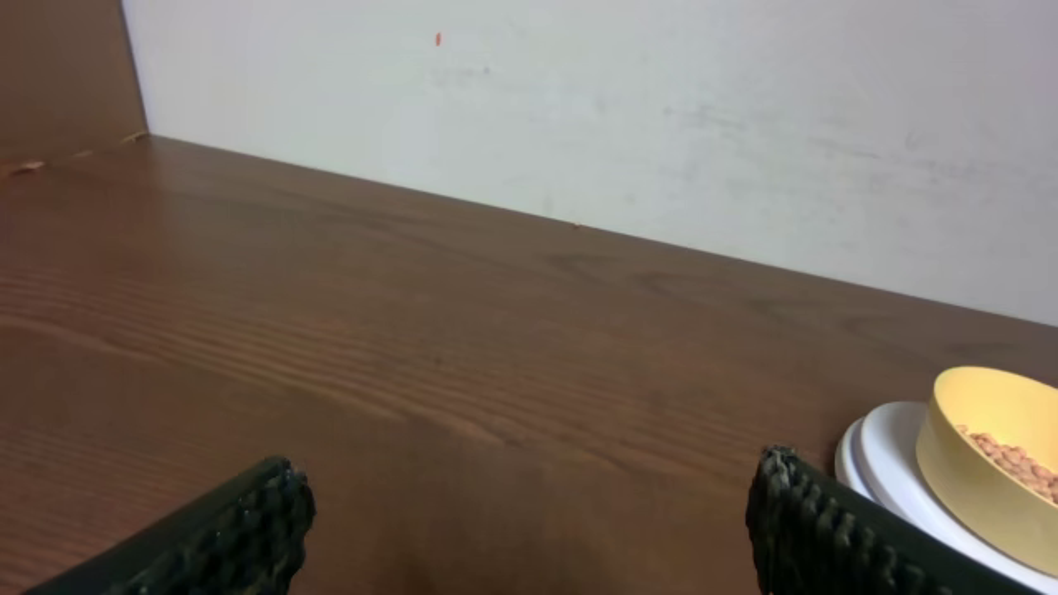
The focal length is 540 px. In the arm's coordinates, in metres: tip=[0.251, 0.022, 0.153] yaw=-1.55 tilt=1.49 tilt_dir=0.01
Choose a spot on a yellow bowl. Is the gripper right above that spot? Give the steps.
Yellow bowl: pixel (1000, 404)
Spot straight below the gripper: below the image
Offset right in the image ≈ 0.305 m
Offset up in the image ≈ 0.182 m
Image right, in the arm's axes = (cos(yaw), sin(yaw)) = (cos(-1.55), sin(-1.55)) = (0.021, -1.000)
Image up, in the arm's axes = (-sin(yaw), cos(yaw)) = (1.000, 0.021)
Move = offset right × image right + offset up × image up = 0.305 × (0.021, -1.000) + 0.182 × (1.000, 0.021) = (0.188, -0.301) m
New position = tip + move = (0.251, 0.022) + (0.188, -0.301) = (0.439, -0.279) m
Distance to move = √(0.188² + (-0.301)²) = 0.355 m
Lined up (within 0.02 m)? 0.355 ≥ 0.02, so no
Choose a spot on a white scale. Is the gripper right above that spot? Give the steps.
White scale: pixel (876, 465)
Spot straight below the gripper: below the image
Offset right in the image ≈ 0.225 m
Offset up in the image ≈ 0.152 m
Image right, in the arm's axes = (cos(yaw), sin(yaw)) = (cos(-1.55), sin(-1.55)) = (0.021, -1.000)
Image up, in the arm's axes = (-sin(yaw), cos(yaw)) = (1.000, 0.021)
Move = offset right × image right + offset up × image up = 0.225 × (0.021, -1.000) + 0.152 × (1.000, 0.021) = (0.157, -0.222) m
New position = tip + move = (0.251, 0.022) + (0.157, -0.222) = (0.408, -0.200) m
Distance to move = √(0.157² + (-0.222)²) = 0.272 m
Lined up (within 0.02 m)? 0.272 ≥ 0.02, so no
